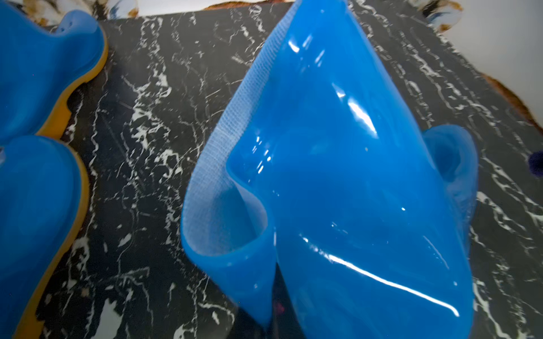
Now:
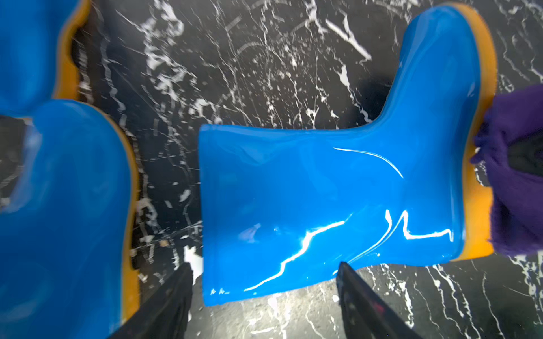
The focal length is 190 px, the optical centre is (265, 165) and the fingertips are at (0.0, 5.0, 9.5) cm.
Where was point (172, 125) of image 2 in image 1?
[136, 170]
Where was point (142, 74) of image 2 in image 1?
[124, 124]
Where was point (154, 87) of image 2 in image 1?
[131, 135]
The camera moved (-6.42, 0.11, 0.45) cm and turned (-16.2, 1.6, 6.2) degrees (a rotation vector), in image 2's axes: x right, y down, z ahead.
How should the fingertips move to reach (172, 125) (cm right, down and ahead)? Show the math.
Same point in image 1: (136, 170)
Lens distortion: small
Corrected for the turn = (136, 170) rotated by (16.2, -1.6, -6.2) degrees = (123, 130)
Shift in x = 123 - 172 = -49 px
Pixels from centre = 123 - 265 = -142 px
Depth = (focal length × move right - pixels from centre × move ahead) / shift = (190 × (-6.42) - (-142) × 0.45) / (-49) = (-1219.8 - (-63.9)) / (-49) = -1155.9 / (-49) = 23.6 cm
Right of the camera ≈ -11.5 cm
Down from the camera ≈ -4.7 cm
From the fingertips = (right, down, depth) - fingertips = (-11.5, -4.7, 23.6) - (0.0, 5.0, 9.5) = (-11.5, -9.7, 14.1) cm
Would closing now pinch that exact spot? no
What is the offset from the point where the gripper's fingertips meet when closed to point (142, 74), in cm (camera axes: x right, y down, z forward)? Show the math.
Same point in image 1: (124, 124)
Lens distortion: small
Corrected for the turn = (124, 124) rotated by (16.2, -1.6, -6.2) degrees = (94, 79)
Shift in x = 94 - 142 = -48 px
Pixels from centre = 94 - 265 = -171 px
Depth = (focal length × move right - pixels from centre × move ahead) / shift = (190 × (-6.42) - (-171) × 0.45) / (-48) = (-1219.8 - (-76.95)) / (-48) = -1142.85 / (-48) = 23.8 cm
Right of the camera ≈ -15.3 cm
Down from the camera ≈ -10.8 cm
From the fingertips = (right, down, depth) - fingertips = (-15.3, -10.8, 23.8) - (0.0, 5.0, 9.5) = (-15.3, -15.8, 14.3) cm
Would closing now pinch that exact spot? no
